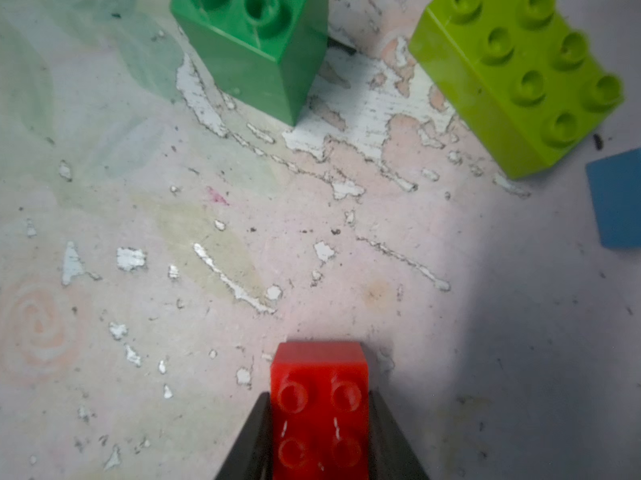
<question>Distance from the jaw tips to the green brick at (510, 65) along the approach axis in mm?</question>
<answer>roughly 37 millimeters</answer>
<question>Looking at the image, how far left or right of the fingertips is the green brick at (510, 65) in mm?</question>
<answer>right: 61 millimeters</answer>
<question>In this wrist-cam shot, should you move up or down to point straight at the green brick at (510, 65)?</question>
<answer>up</answer>
